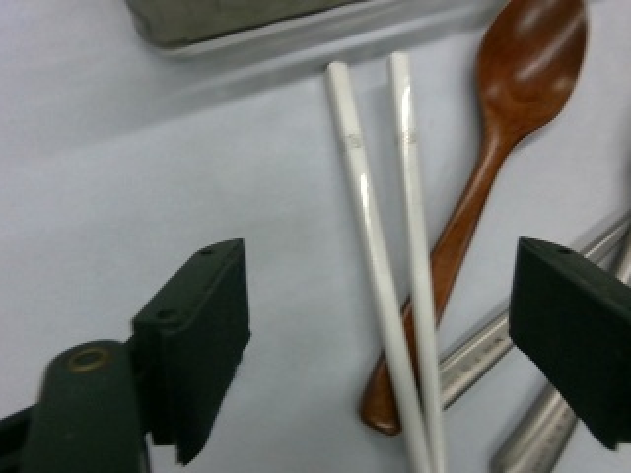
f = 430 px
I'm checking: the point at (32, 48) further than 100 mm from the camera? Yes
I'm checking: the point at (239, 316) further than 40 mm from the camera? Yes
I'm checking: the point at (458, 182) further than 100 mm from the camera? Yes
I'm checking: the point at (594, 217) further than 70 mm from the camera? Yes
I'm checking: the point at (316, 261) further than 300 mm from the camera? No
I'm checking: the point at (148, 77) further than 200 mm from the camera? No
